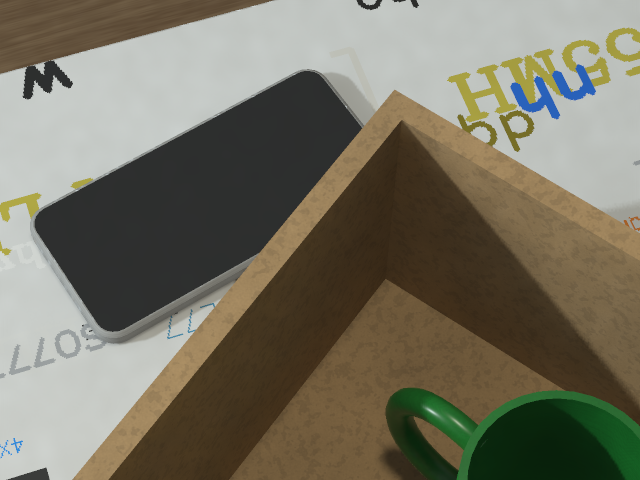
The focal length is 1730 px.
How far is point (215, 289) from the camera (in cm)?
69.0
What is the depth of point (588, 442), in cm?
60.3
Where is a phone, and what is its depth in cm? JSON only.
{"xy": [192, 206], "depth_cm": 70.2}
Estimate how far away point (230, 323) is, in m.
0.553
